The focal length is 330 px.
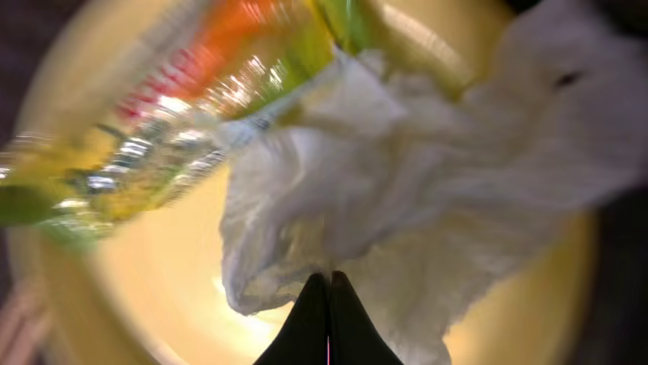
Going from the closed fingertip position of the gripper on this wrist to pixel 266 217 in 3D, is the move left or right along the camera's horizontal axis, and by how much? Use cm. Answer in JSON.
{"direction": "left", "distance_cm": 1.8}

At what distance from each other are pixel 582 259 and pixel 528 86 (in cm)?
6.3

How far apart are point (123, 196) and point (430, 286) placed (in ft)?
0.363

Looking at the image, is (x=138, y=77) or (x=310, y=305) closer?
(x=310, y=305)

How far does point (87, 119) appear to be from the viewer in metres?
0.106

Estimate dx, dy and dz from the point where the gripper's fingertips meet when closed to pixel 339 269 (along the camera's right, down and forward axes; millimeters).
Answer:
(7, -5, 17)

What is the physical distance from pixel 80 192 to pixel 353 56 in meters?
0.102

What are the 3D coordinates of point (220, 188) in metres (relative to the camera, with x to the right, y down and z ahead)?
(-0.036, 0.003, 0.117)

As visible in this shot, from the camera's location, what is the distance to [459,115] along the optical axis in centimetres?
10.1

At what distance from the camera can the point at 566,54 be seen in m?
0.097

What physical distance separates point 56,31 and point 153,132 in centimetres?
6.5

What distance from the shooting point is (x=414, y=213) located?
0.106m

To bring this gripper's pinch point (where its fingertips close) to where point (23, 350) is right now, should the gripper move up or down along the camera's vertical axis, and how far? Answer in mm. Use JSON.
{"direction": "down", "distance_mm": 34}

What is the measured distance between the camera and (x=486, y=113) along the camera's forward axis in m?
0.100

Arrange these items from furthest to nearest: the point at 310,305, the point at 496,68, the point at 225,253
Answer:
the point at 225,253 > the point at 496,68 > the point at 310,305

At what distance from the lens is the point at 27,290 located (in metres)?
0.132

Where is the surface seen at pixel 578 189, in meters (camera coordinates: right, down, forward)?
(0.081, 0.003, 0.102)

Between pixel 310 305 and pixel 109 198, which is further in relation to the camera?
pixel 109 198

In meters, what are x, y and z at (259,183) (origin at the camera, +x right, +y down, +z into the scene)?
(-0.021, 0.001, 0.112)

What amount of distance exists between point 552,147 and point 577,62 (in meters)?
0.026

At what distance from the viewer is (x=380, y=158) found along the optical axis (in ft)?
0.342

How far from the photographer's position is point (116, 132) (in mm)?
106

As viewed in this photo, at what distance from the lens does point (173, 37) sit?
3.96 inches

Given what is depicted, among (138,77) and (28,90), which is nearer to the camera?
(138,77)

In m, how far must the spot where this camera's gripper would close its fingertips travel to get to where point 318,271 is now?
0.017

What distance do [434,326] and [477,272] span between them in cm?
2.4

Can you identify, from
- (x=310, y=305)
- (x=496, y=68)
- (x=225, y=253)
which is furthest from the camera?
(x=225, y=253)
